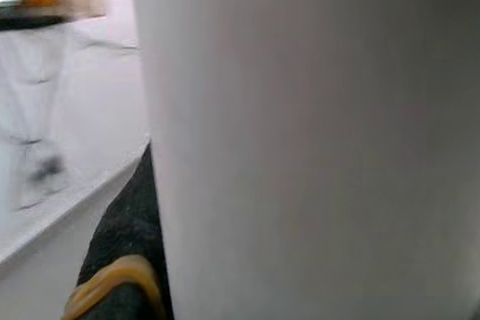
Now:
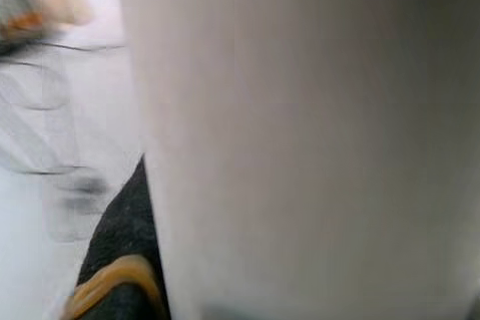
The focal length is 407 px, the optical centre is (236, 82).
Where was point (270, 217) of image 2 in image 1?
out of view
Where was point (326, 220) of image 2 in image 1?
out of view
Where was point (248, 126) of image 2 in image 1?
out of view
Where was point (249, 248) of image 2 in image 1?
out of view
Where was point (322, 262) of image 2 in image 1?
out of view
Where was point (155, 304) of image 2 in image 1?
on the gripper
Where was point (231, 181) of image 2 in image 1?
out of view
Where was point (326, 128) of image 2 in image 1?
out of view
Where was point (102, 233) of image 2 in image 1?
on the gripper
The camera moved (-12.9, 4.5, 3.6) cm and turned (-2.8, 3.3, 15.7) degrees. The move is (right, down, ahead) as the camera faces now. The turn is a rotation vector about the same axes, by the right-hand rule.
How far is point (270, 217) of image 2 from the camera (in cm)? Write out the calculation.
Match in image 1: out of view, so can't triangulate
Estimated depth: about 6.4 cm
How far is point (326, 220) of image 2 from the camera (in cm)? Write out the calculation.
Match in image 1: out of view, so can't triangulate
Estimated depth: about 6.2 cm
